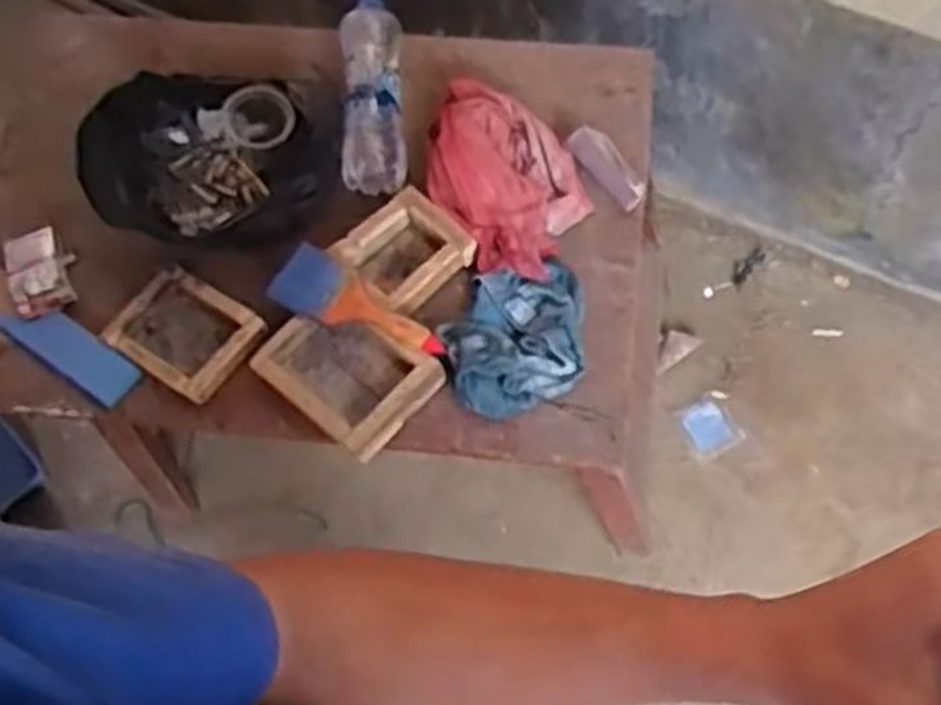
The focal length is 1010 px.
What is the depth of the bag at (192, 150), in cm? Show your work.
Opposite edges: (75, 155), (339, 169)
Real size across the line of sight ≈ 27.1 cm
Apparent size = √((339 − 75)² + (169 − 155)²) = 264 px
Distance = focal length × real size ÷ apparent size = 1010 × 27.1 ÷ 264 = 103.7 cm
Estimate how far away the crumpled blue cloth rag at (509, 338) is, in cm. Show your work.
Opposite edges: (504, 268), (503, 420)
Real size across the line of sight ≈ 15.1 cm
Apparent size = √((504 − 503)² + (420 − 268)²) = 152 px
Distance = focal length × real size ÷ apparent size = 1010 × 15.1 ÷ 152 = 100.3 cm
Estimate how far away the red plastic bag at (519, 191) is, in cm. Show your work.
Opposite edges: (447, 87), (556, 251)
Real size across the line of sight ≈ 20.7 cm
Apparent size = √((556 − 447)² + (251 − 87)²) = 197 px
Distance = focal length × real size ÷ apparent size = 1010 × 20.7 ÷ 197 = 106.1 cm
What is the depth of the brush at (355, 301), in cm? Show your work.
Opposite edges: (280, 267), (445, 350)
Real size across the line of sight ≈ 18.2 cm
Apparent size = √((445 − 280)² + (350 − 267)²) = 185 px
Distance = focal length × real size ÷ apparent size = 1010 × 18.2 ÷ 185 = 99.4 cm
